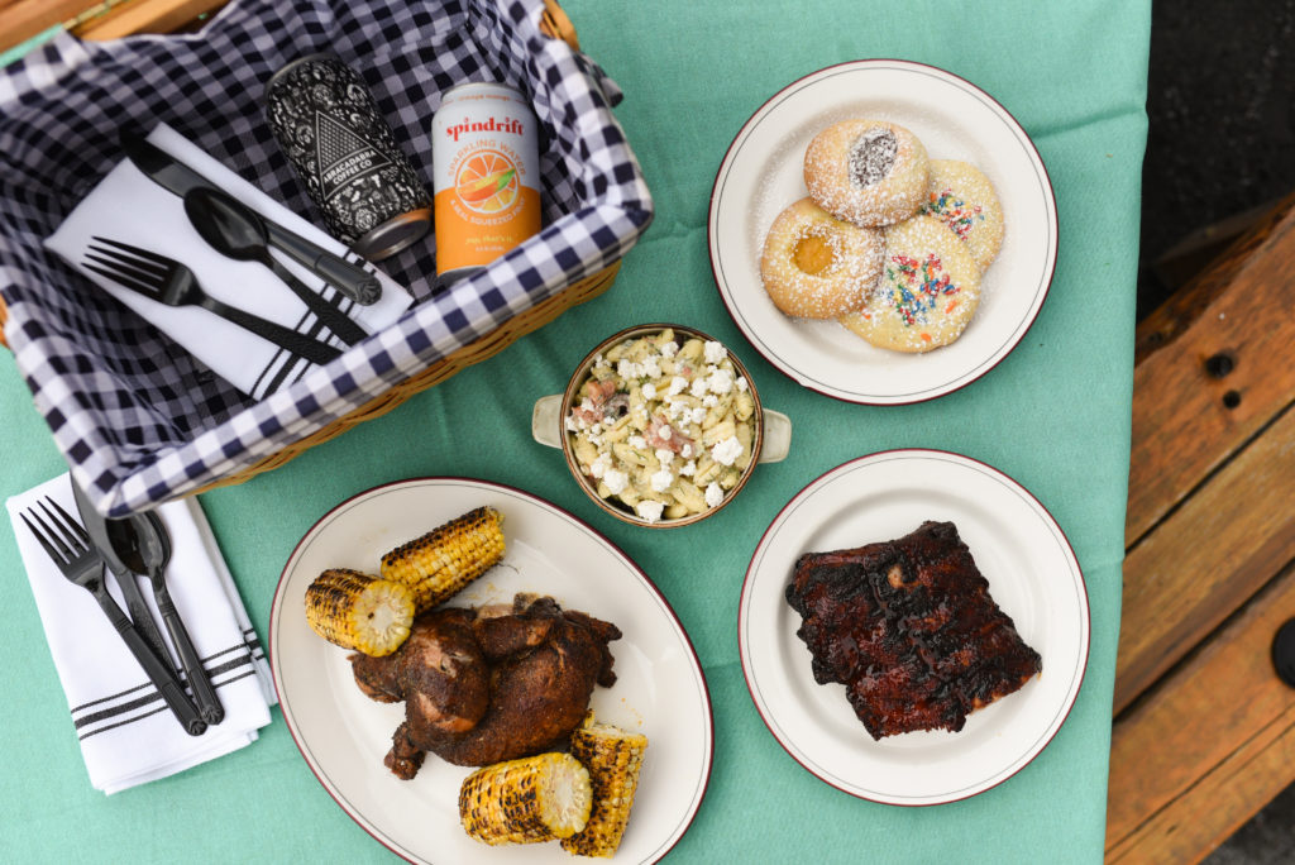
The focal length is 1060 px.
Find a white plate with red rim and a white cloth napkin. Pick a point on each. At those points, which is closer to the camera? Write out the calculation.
White plate with red rim: pixel (1013, 584), depth ≈ 72.8 cm
White cloth napkin: pixel (214, 272), depth ≈ 63.4 cm
Depths: 63.4 < 72.8
Answer: white cloth napkin
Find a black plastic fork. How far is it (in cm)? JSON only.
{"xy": [187, 291], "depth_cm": 63.2}
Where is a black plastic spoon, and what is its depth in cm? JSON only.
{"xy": [152, 560], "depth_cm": 71.8}
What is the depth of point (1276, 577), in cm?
85.8
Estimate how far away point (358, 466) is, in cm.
73.6
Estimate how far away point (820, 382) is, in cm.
70.0
